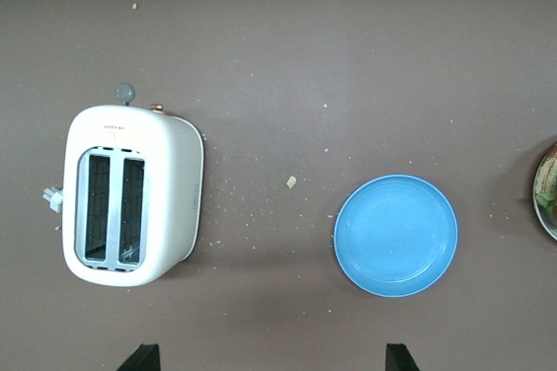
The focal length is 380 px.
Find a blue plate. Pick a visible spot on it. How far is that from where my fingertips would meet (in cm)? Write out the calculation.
Where the fingertips would meet: pixel (274, 352), depth ~ 16.4 cm
Blue plate: pixel (397, 225), depth ~ 62.1 cm
Ahead = object depth - fingertip depth = 62.1 - 16.4 = 45.7 cm
Right of the fingertips ~ 17.0 cm
Down from the fingertips ~ -3.4 cm
Total distance = sqrt(ahead**2 + right**2 + down**2) = sqrt(45.7**2 + 17.0**2 + (-3.4)**2) = 48.9 cm
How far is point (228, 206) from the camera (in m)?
0.62
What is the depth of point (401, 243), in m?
0.62
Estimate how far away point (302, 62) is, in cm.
59.5
